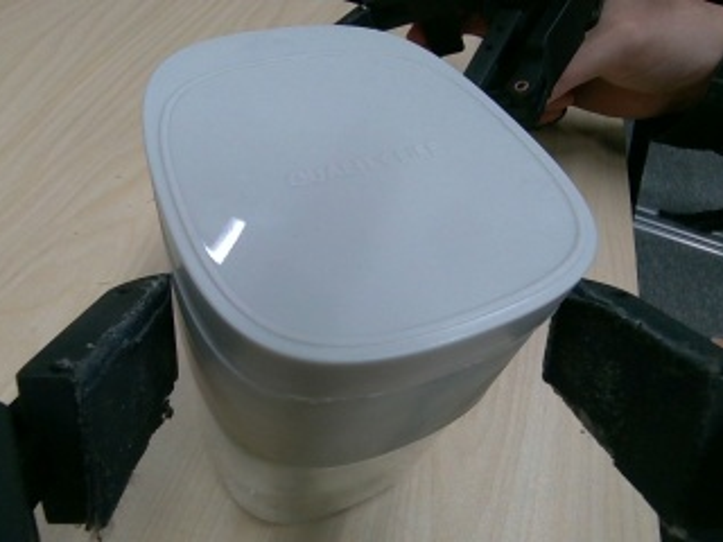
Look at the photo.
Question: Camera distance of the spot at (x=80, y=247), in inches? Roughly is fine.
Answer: 8

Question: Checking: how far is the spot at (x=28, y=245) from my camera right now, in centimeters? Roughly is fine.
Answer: 20

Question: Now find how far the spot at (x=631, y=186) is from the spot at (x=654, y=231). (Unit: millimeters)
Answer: 1104

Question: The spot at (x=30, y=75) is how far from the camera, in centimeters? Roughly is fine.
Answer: 27

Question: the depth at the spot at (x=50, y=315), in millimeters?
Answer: 181

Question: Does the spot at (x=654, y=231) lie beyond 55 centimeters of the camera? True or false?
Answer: true

